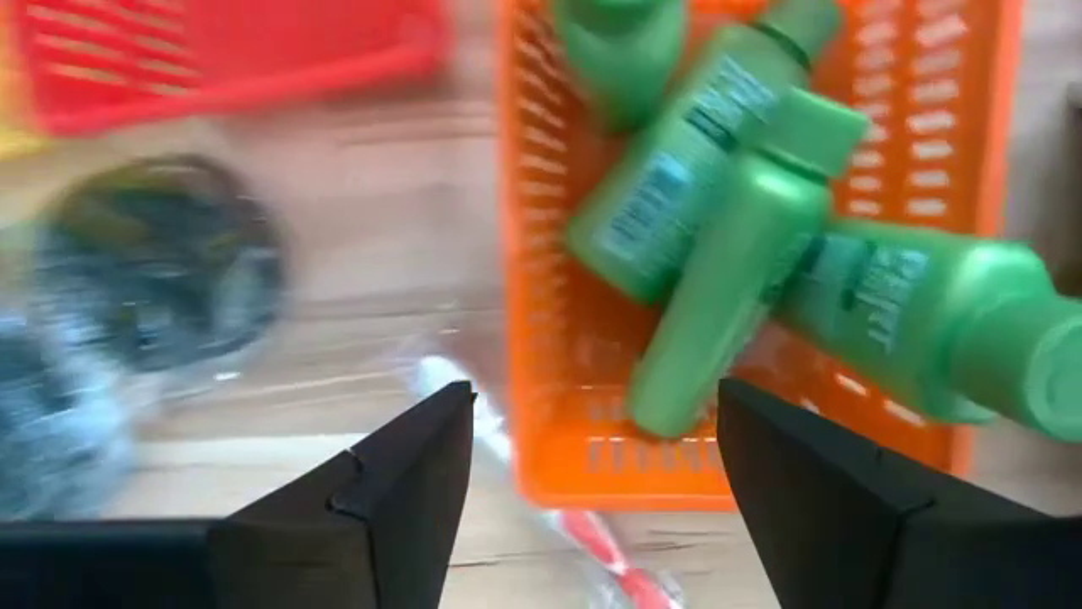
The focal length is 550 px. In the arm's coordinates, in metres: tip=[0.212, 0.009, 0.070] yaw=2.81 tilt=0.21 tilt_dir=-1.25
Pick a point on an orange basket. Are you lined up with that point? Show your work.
Orange basket: pixel (557, 442)
Going straight down, the gripper lands at: (612, 316)
Offset right in the image ≈ -0.014 m
Offset up in the image ≈ -0.031 m
Image right, in the arm's axes = (cos(yaw), sin(yaw)) = (cos(2.81), sin(2.81)) = (-0.946, 0.326)
Image up, in the arm's axes = (-sin(yaw), cos(yaw)) = (-0.326, -0.946)
Move = offset right × image right + offset up × image up = -0.014 × (-0.946, 0.326) + (-0.031) × (-0.326, -0.946) = (0.023, 0.025) m
Target = tip + move = (0.212, 0.009) + (0.023, 0.025) = (0.235, 0.034) m
Distance to move = √(0.023² + 0.025²) = 0.034 m
Lined up (within 0.02 m)? 0.034 ≥ 0.02, so no
